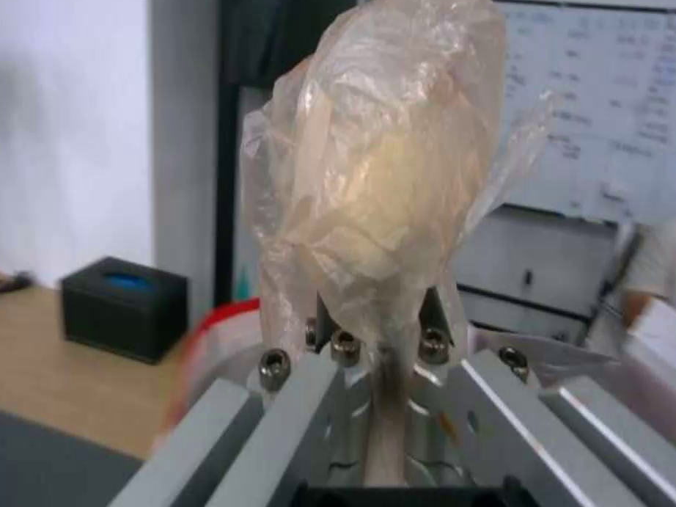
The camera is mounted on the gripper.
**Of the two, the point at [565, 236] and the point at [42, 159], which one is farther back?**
Probably the point at [565, 236].

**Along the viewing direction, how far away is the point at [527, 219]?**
Somewhere near 2.72 m.

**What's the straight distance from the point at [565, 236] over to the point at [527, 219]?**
Approximately 0.30 m.

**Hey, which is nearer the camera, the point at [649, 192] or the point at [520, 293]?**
The point at [649, 192] is in front.

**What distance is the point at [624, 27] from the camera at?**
The point at [624, 27] sits about 2.23 m away.

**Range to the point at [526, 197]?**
Looks like 2.52 m.

